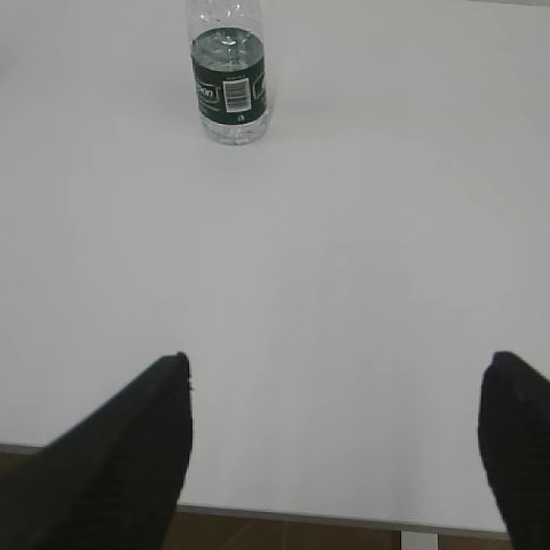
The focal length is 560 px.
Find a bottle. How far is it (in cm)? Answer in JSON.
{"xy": [225, 28], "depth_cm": 39.6}
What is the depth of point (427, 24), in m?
0.585
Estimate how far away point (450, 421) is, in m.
0.332
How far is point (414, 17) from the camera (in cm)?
59.1
